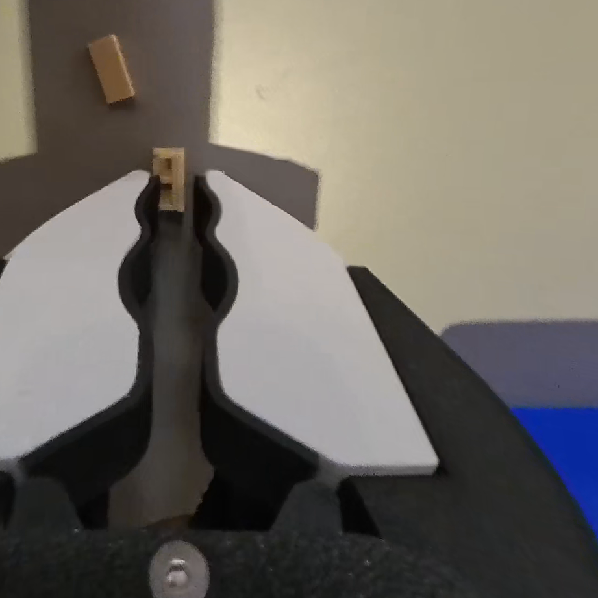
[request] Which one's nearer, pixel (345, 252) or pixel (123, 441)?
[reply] Pixel (123, 441)
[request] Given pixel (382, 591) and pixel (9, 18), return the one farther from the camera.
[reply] Pixel (9, 18)
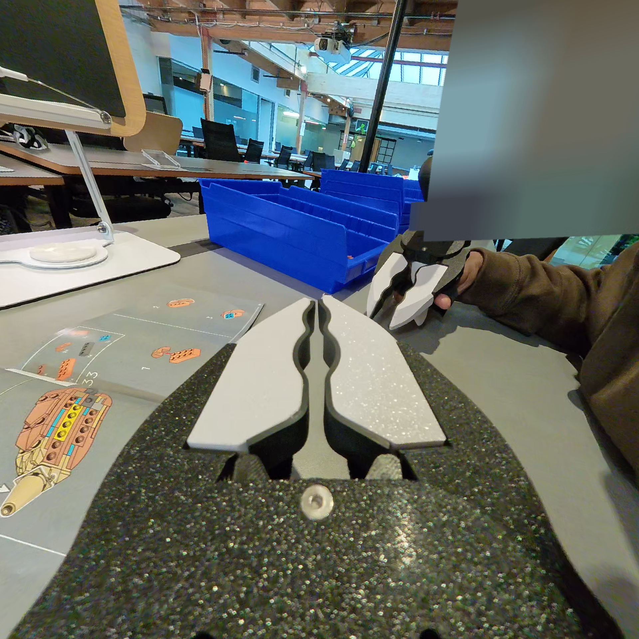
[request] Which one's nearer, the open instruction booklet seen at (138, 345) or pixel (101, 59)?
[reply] The open instruction booklet seen at (138, 345)
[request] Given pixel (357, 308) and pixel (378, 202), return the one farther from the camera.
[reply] Pixel (378, 202)
